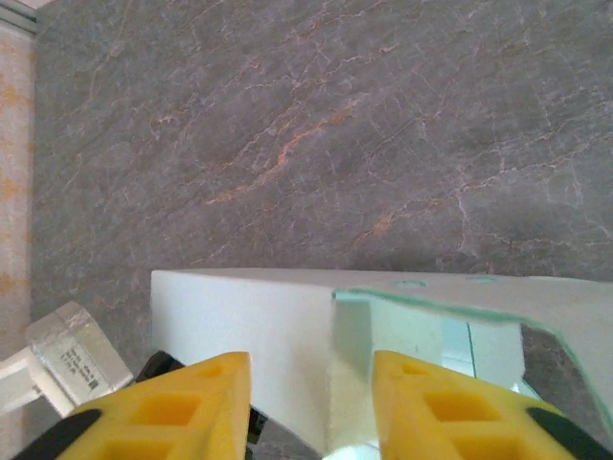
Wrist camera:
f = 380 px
Give me the range from the camera to the spot at pixel column 506, row 31. Answer: 258 millimetres
If you measured from the camera, would the spot at pixel column 364, row 162 or the spot at pixel column 160, row 287 be closer? Answer: the spot at pixel column 160, row 287
Tell me the distance between the spot at pixel column 263, row 315 and the spot at pixel column 165, row 86. Answer: 390 millimetres
How far is the spot at pixel column 65, row 355 from where the picture was taken? Answer: 154 millimetres
